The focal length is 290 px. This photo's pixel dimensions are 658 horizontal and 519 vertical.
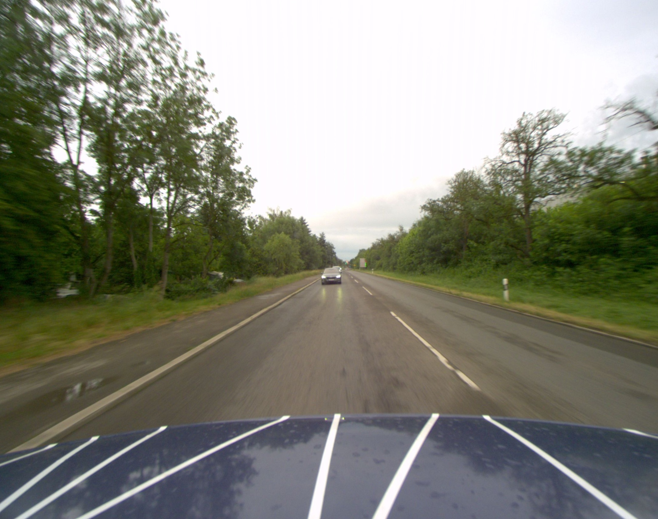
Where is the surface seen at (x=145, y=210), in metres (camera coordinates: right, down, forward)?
(-14.47, -3.82, 23.64)

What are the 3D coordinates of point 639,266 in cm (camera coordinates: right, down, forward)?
(1174, 27, 1056)

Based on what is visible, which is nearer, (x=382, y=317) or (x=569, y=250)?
(x=382, y=317)

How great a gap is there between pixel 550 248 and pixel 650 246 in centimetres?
401

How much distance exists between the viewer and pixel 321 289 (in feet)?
70.3

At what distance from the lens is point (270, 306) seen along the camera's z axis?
40.4 feet

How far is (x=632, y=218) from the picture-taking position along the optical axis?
11.3m

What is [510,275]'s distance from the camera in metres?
18.7

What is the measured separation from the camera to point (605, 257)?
39.4 feet

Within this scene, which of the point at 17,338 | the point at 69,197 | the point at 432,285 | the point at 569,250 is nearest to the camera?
the point at 17,338

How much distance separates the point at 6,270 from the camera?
707cm

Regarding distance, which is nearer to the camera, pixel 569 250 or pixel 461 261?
pixel 569 250

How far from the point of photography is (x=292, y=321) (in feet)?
29.4

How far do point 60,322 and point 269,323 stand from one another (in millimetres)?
5119

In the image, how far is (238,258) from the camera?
72.9 feet

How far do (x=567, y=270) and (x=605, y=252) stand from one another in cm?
282

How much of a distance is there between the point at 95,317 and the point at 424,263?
32.4m

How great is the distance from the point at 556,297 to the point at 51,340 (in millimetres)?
16810

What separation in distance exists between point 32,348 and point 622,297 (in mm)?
16849

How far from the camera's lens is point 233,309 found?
11372 millimetres

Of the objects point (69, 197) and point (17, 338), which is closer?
point (17, 338)

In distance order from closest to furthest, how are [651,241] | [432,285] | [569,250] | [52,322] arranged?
[52,322], [651,241], [569,250], [432,285]

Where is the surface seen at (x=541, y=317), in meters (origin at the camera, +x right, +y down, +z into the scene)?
(6.45, 1.77, 8.54)
